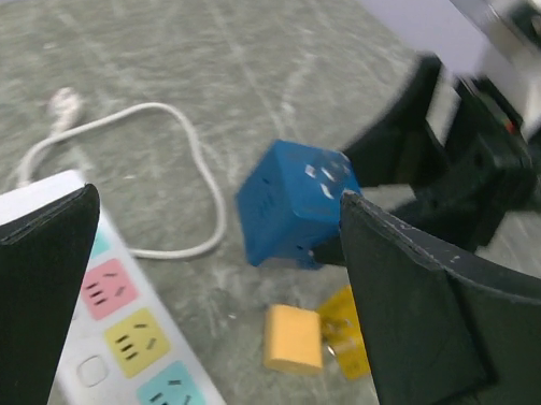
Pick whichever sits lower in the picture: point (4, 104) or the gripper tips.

The gripper tips

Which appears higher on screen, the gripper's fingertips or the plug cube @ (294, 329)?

The gripper's fingertips

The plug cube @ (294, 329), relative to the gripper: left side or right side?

Right

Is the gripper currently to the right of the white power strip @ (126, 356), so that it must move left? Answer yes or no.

Yes

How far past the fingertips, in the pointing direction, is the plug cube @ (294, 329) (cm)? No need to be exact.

2 cm

